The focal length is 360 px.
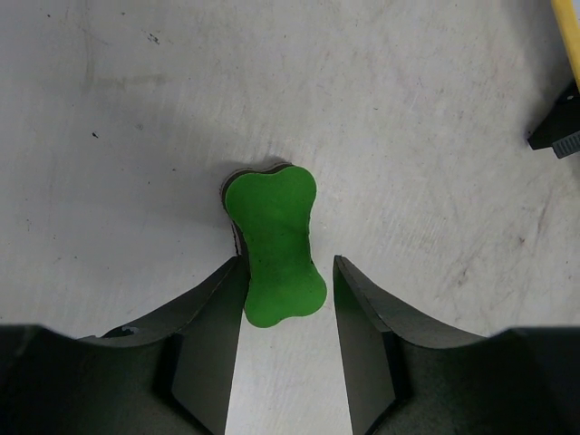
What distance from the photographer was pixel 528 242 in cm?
23.4

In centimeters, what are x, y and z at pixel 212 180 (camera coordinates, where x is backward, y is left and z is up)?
(-15.7, 3.5, 1.9)

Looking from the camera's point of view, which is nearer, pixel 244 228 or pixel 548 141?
pixel 244 228

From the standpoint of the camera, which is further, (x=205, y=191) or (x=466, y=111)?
(x=466, y=111)

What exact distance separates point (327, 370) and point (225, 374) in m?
0.113

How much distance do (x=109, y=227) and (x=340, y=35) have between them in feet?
0.427

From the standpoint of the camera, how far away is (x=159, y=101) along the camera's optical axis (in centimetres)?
14.1

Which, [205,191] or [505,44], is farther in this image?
[505,44]

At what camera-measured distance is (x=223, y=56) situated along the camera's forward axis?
0.473 ft

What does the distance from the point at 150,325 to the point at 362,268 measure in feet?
0.454

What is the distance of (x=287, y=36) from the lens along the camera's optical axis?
150 millimetres

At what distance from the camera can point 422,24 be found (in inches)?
6.62

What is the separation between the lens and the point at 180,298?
0.098 m

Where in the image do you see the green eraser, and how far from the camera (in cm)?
(275, 238), 15.1 cm

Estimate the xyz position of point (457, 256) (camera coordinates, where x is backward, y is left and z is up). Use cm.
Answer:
(-21.7, -10.1, -2.0)

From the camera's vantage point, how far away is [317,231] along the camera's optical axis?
181 millimetres

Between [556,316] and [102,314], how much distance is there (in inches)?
12.07

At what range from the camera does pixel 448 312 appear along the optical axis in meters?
0.227
